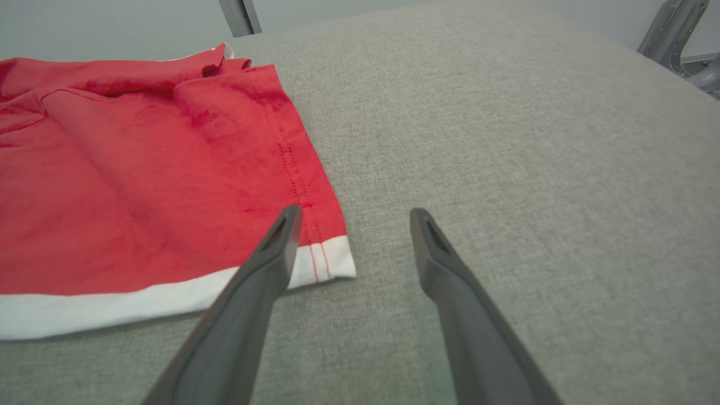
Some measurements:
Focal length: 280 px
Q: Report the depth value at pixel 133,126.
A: The depth is 17.3 centimeters.
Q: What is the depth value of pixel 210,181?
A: Somewhere near 14.3 centimeters.
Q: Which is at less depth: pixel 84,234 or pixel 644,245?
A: The nearer one is pixel 644,245.
